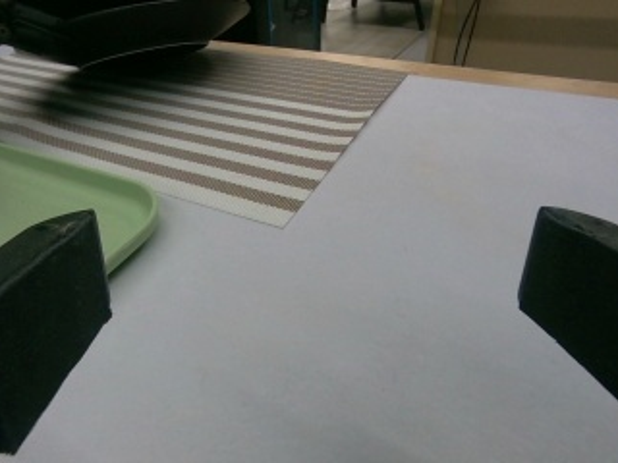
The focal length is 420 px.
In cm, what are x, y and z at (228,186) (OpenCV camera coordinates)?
(-4.8, -2.7, 24.9)

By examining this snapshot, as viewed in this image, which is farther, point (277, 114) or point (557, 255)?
point (277, 114)

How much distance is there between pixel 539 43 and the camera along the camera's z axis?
1271 millimetres

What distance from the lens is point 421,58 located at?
99.02 inches

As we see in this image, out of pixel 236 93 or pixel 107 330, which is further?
pixel 236 93

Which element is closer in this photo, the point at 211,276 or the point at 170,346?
the point at 170,346

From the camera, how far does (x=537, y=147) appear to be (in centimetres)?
27.7

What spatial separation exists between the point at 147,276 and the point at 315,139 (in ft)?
0.502

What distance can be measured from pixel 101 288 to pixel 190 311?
0.096m

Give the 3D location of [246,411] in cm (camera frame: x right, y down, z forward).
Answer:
(-2.2, 6.3, 14.4)

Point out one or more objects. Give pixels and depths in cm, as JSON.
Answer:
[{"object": "mat", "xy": [244, 116], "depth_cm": 32.5}, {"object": "plate", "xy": [145, 31], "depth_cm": 32.3}]

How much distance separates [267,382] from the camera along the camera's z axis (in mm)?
152

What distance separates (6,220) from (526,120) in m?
0.340

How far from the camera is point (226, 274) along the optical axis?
7.62 inches

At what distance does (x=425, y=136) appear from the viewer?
11.55 inches

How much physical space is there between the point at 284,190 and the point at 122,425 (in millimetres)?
148

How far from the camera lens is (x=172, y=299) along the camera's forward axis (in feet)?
0.597

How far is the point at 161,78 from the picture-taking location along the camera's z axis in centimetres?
39.7
